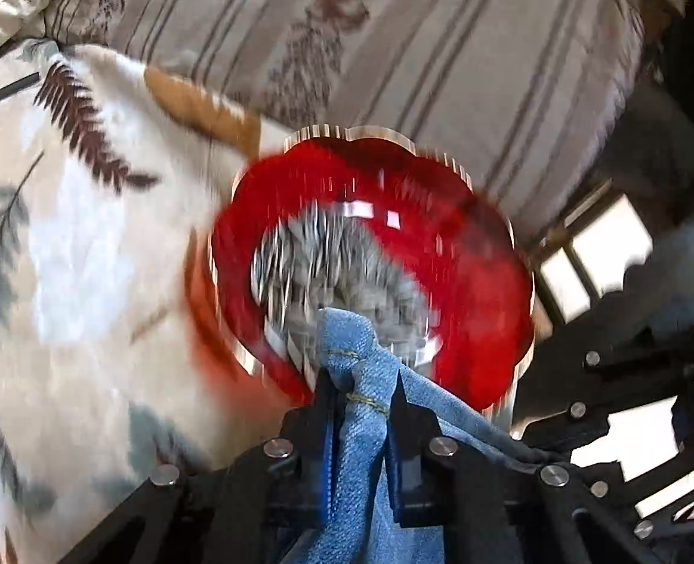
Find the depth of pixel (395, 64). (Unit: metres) Approximately 0.242 m
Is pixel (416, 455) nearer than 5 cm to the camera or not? Nope
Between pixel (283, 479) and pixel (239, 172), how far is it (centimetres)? Approximately 19.1 cm
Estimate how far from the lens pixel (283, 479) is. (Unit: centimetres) Approximately 7.2 cm
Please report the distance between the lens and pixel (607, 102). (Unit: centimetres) Approximately 21.9 cm
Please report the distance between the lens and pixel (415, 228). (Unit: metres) Approximately 0.265 m
